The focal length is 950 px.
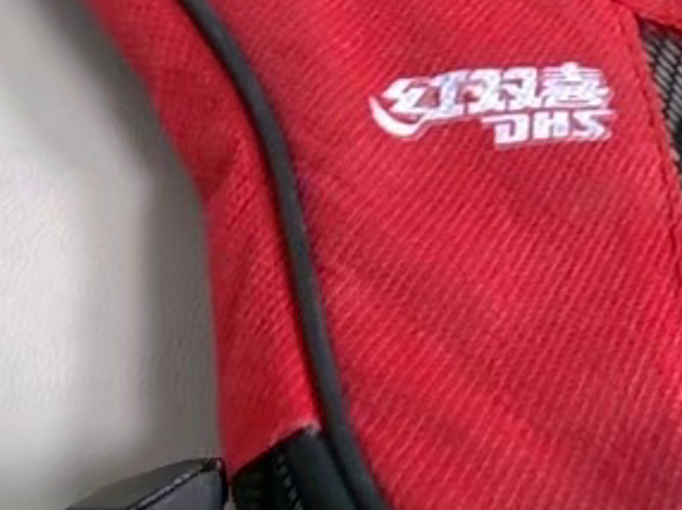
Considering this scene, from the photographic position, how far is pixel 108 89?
5.84 inches

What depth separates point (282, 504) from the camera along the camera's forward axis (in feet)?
0.334

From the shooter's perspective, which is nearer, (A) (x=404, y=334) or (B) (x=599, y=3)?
(A) (x=404, y=334)

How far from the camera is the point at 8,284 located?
5.01 inches

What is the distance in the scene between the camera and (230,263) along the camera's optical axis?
0.120m

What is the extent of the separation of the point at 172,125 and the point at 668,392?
76mm

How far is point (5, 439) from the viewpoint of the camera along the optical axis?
0.117 m

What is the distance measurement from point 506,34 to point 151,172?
5.7 cm

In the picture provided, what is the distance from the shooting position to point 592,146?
13.6cm

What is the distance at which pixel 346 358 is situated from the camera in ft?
0.357

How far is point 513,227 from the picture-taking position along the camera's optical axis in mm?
126

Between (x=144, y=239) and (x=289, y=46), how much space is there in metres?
0.033

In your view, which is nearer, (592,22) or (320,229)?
(320,229)

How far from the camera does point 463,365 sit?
0.362 feet

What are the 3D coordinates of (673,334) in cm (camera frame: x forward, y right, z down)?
(12.1, 4.4, 1.0)

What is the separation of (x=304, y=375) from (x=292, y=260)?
0.015 metres

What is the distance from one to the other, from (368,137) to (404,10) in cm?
2.7

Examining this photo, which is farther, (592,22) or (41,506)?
(592,22)

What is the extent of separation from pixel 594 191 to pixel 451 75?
0.088ft

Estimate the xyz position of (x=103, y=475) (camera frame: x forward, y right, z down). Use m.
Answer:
(0.116, -0.029, 0.027)

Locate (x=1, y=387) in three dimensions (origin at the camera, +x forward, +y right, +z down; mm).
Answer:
(120, -42, 17)
